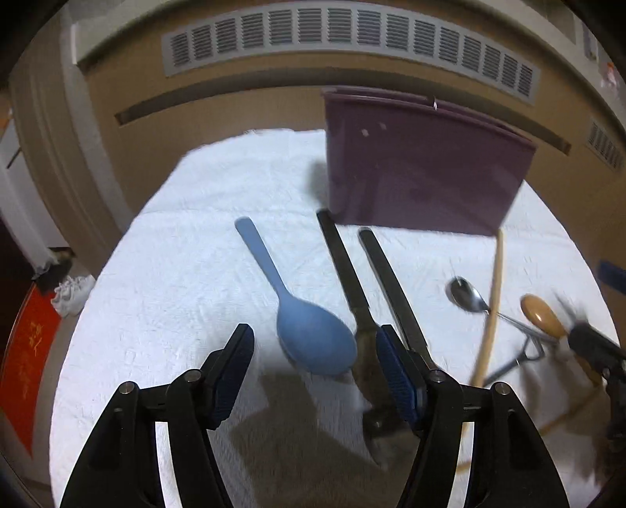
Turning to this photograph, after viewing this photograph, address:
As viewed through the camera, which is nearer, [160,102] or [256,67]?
[256,67]

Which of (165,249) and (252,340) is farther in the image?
(165,249)

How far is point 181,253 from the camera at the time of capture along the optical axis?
180 millimetres

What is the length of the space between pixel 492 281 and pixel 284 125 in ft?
1.069

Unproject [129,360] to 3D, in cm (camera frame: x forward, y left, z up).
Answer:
(11.8, 12.5, -6.6)

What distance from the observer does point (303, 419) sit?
10.4 centimetres

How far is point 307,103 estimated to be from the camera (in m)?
0.281

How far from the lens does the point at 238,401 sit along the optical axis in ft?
0.359

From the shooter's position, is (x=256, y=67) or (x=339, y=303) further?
(x=256, y=67)

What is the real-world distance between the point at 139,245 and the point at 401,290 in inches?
9.24

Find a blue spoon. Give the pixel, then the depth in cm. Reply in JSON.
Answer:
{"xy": [313, 340], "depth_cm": 12.8}

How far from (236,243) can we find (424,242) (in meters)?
0.154

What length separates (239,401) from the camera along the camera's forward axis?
0.360 ft

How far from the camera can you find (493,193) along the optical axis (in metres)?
0.155

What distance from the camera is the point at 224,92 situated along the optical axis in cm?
27.1

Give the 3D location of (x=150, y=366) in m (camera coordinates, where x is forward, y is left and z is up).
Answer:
(0.117, 0.105, -0.066)

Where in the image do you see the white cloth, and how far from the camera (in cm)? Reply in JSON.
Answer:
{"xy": [188, 274], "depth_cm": 16.7}

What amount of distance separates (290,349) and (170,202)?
21.7 centimetres

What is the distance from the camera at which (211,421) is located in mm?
60
